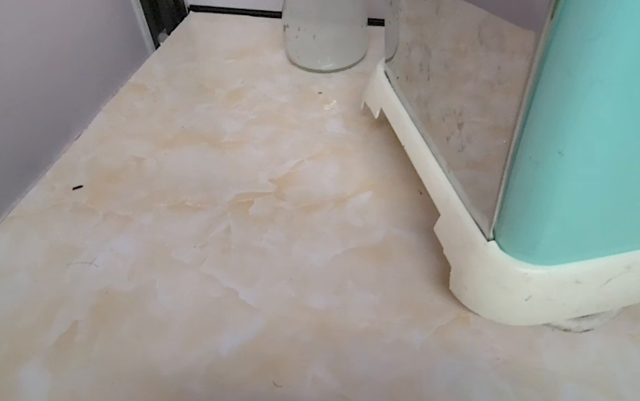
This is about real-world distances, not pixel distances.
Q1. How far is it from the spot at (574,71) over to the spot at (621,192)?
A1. 2.2 in

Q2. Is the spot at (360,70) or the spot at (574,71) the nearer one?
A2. the spot at (574,71)

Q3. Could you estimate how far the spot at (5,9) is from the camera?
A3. 13.3 in

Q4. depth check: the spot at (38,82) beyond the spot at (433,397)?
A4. yes

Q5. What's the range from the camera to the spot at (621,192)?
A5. 6.2 in

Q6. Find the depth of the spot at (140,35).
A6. 18.6 in

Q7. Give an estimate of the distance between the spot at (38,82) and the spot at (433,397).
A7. 13.9 in

